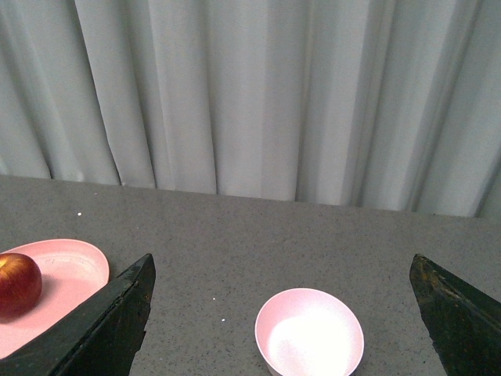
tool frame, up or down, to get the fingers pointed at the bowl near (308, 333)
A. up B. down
B. down
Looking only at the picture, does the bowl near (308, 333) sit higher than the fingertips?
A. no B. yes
A. no
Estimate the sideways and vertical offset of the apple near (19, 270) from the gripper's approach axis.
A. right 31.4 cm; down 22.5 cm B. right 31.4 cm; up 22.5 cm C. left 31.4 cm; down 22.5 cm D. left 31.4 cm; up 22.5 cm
C. left 31.4 cm; down 22.5 cm
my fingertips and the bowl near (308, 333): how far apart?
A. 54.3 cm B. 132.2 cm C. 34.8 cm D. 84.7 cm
C. 34.8 cm
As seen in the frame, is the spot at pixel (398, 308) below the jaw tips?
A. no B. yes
B. yes
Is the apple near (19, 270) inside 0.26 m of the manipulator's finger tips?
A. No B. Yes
A. No
